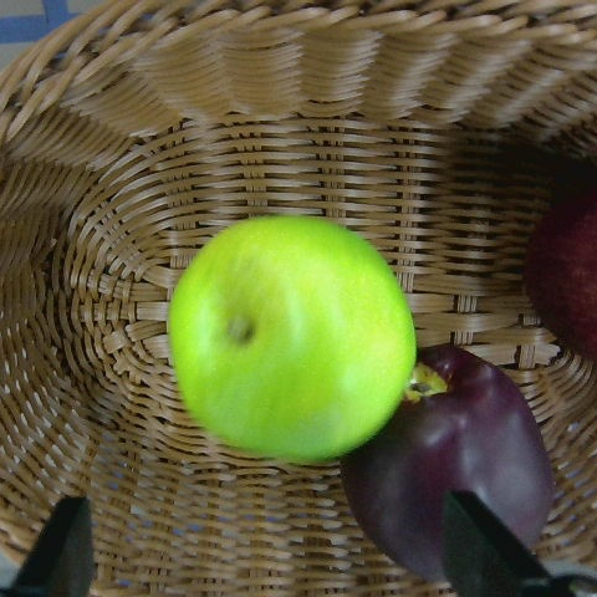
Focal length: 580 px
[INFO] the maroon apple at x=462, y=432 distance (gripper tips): 8.4cm.
